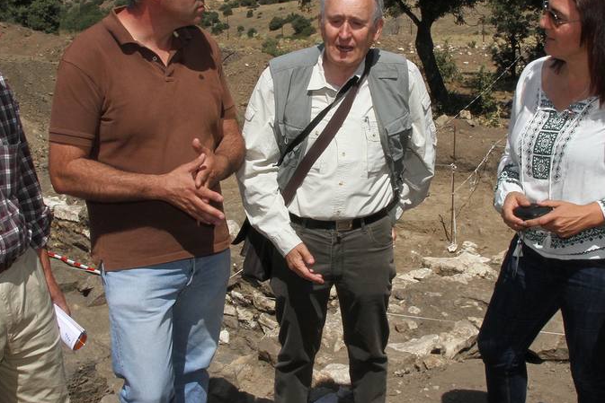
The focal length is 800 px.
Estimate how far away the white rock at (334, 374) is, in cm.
450.4
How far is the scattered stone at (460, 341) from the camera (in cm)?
499.2
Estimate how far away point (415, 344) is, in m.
4.910
